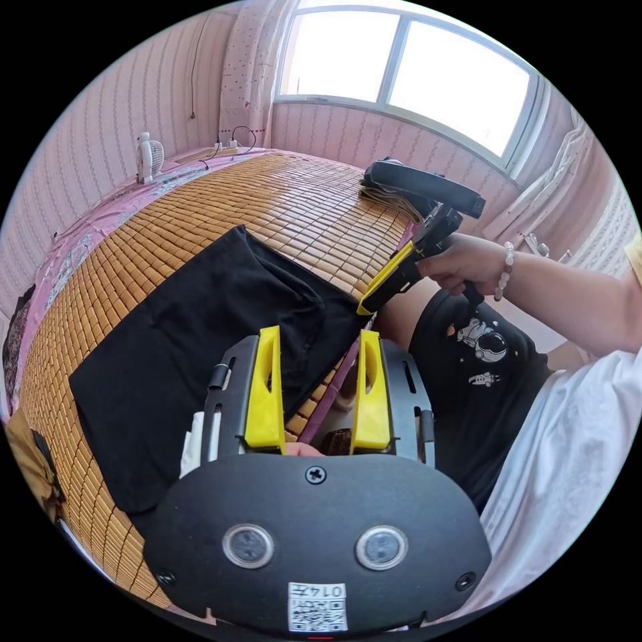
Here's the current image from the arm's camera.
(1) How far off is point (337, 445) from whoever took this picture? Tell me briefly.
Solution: Maybe 0.458 meters.
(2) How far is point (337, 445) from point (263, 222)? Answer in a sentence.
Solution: They're about 0.591 meters apart.
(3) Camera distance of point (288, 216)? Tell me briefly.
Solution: Roughly 0.391 meters from the viewpoint.
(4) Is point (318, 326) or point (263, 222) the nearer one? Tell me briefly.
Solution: Point (318, 326), I think.
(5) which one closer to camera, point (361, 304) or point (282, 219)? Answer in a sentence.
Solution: I'd say point (361, 304).
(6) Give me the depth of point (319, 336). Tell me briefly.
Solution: Close to 0.248 meters.
